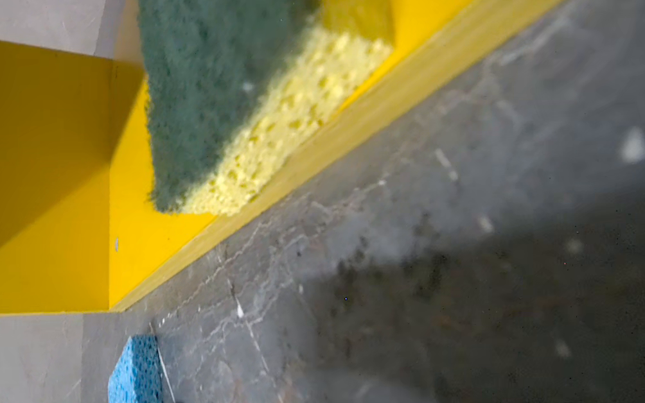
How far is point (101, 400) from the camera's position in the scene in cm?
35.7

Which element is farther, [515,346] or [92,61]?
[92,61]

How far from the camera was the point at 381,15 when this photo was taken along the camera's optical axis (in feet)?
0.250

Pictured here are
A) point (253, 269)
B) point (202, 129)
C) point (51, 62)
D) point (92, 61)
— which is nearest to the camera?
point (202, 129)

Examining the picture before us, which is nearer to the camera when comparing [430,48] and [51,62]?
[430,48]

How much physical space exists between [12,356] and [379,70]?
0.643m

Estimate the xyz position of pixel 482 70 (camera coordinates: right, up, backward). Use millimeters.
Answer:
(24, 20, -78)

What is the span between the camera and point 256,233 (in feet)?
0.444

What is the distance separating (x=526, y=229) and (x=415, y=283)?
21 millimetres

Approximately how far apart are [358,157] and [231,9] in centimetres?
4.1

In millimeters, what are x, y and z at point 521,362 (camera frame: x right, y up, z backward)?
(26, -21, -72)

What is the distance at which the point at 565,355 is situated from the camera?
6.8cm

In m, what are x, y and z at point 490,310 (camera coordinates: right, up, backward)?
(0.023, -0.015, -0.076)

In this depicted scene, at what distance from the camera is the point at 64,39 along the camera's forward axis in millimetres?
555

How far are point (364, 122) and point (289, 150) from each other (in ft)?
0.052

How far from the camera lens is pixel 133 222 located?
0.756 feet

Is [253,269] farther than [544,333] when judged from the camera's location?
Yes

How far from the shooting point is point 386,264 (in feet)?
0.305

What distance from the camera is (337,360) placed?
0.103 meters

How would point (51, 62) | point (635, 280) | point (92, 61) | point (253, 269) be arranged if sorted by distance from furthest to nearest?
1. point (92, 61)
2. point (51, 62)
3. point (253, 269)
4. point (635, 280)

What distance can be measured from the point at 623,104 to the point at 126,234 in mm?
240

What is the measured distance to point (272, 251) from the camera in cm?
12.8
